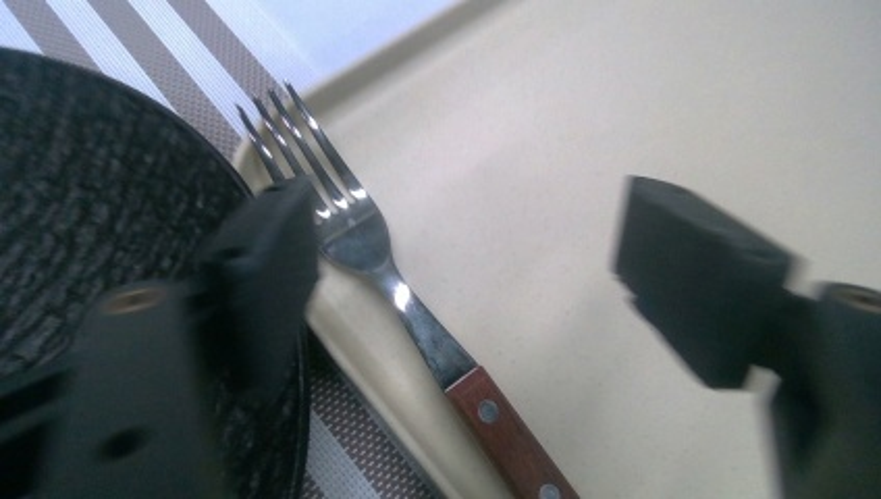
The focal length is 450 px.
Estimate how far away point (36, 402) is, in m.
0.059
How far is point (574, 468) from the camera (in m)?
0.133
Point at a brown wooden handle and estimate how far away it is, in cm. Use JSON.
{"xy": [532, 477], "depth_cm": 12.2}
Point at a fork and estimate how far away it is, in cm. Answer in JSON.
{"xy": [350, 223], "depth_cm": 14.7}
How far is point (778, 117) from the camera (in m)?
0.185
